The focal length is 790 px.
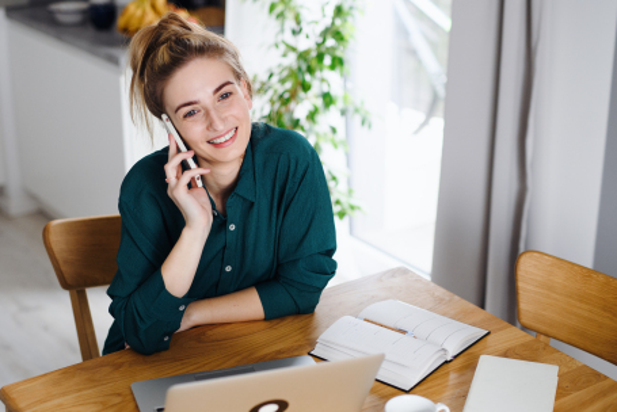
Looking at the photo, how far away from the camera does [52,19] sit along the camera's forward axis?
10.9ft

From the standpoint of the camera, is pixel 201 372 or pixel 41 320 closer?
pixel 201 372

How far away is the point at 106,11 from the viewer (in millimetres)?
3113

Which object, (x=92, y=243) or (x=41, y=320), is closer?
(x=92, y=243)

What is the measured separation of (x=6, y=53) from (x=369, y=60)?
1743 millimetres

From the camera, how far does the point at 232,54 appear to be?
154 centimetres

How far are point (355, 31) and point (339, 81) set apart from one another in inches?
7.7

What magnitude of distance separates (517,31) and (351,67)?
3.38 ft

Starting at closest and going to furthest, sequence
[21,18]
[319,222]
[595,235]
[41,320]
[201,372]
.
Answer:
[201,372], [319,222], [595,235], [41,320], [21,18]

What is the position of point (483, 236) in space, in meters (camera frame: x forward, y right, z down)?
(2.18, 0.48, 0.08)

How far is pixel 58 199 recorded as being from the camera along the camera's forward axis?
3.51 meters

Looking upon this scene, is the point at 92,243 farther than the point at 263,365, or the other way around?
the point at 92,243

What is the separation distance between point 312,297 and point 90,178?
6.39 feet

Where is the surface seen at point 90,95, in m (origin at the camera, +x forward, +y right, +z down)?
(3.03, -0.85, -0.43)

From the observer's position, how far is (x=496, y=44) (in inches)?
78.7

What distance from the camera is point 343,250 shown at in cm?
297

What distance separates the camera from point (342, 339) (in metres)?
1.37

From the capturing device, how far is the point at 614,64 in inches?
74.0

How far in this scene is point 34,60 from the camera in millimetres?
3355

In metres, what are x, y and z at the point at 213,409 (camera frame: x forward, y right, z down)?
(1.04, -0.13, 0.27)

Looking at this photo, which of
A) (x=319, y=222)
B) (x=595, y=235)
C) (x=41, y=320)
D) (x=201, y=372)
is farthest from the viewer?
(x=41, y=320)

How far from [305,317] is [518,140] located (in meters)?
0.87

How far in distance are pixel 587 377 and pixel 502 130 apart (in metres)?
0.85
